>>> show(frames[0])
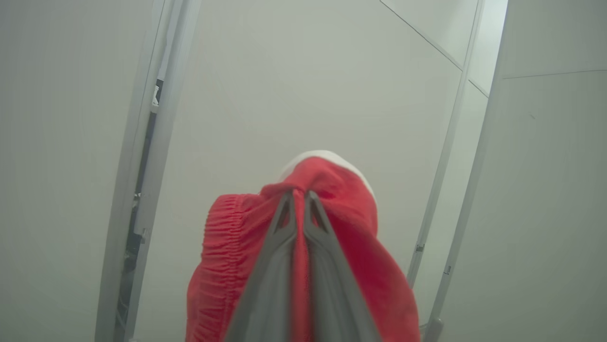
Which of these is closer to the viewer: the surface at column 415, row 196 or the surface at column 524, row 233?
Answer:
The surface at column 524, row 233.
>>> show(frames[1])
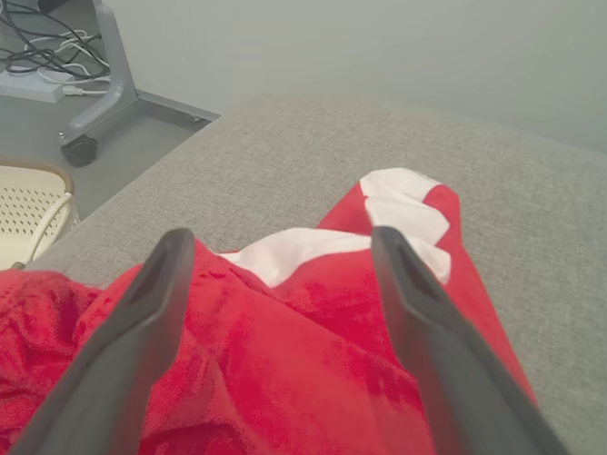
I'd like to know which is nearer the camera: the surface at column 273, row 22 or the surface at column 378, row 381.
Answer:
The surface at column 378, row 381.
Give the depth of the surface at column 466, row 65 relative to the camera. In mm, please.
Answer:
Approx. 536 mm.
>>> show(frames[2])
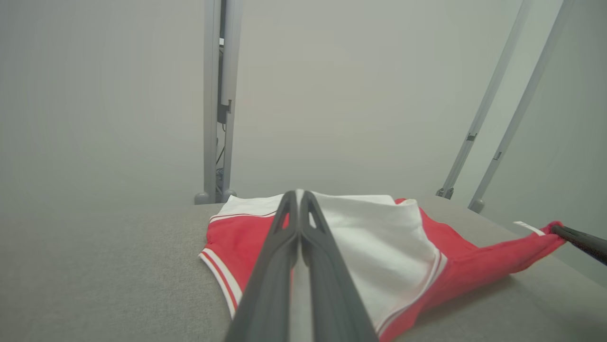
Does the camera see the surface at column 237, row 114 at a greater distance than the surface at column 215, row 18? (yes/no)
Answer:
Yes.
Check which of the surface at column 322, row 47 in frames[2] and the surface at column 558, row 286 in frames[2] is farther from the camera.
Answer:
The surface at column 322, row 47 in frames[2].
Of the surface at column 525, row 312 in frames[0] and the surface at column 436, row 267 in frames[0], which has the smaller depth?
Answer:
The surface at column 525, row 312 in frames[0].
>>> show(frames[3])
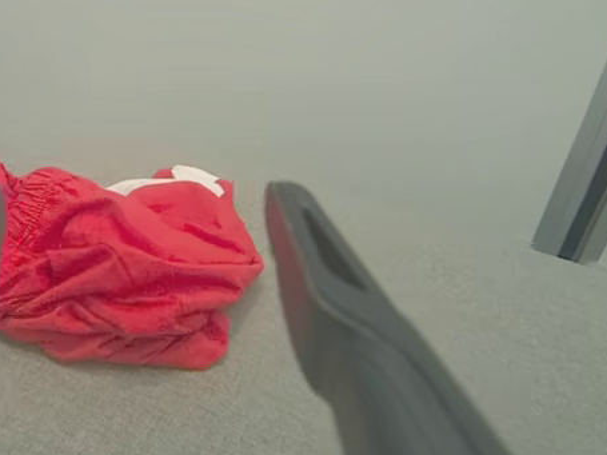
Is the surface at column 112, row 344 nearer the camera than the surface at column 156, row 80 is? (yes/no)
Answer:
Yes.
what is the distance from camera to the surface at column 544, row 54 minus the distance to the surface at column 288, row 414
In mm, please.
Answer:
Approx. 445 mm.
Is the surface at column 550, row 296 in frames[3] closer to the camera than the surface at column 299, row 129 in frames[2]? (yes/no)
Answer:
Yes.
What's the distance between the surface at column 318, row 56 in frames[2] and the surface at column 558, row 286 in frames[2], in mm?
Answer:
Approx. 685 mm.
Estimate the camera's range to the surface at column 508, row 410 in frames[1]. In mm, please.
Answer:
Approx. 62 mm.
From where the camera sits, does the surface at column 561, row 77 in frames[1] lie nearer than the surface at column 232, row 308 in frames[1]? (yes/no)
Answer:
No.
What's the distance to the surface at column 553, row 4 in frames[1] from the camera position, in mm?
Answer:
Approx. 451 mm.
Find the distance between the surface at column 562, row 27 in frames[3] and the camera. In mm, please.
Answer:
Approx. 730 mm.
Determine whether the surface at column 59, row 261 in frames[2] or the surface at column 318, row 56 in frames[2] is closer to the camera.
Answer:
The surface at column 59, row 261 in frames[2].
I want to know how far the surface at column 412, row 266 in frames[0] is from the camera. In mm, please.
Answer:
Approx. 993 mm.
